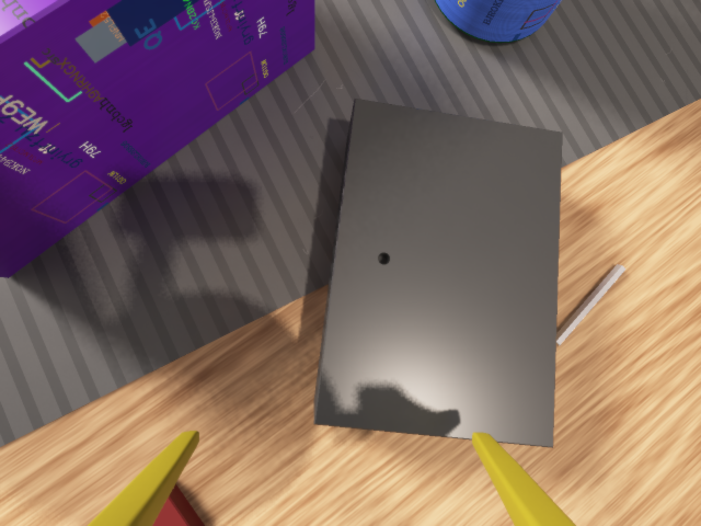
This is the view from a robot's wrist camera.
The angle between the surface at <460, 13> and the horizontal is 90 degrees.
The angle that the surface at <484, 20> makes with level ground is 90 degrees.
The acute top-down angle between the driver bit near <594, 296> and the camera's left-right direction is 44 degrees.
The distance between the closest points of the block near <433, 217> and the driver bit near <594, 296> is 1.9 centimeters.
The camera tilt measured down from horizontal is 80 degrees.
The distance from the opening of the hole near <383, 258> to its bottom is 0.7 centimeters.
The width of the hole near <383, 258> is 0.4 centimeters.
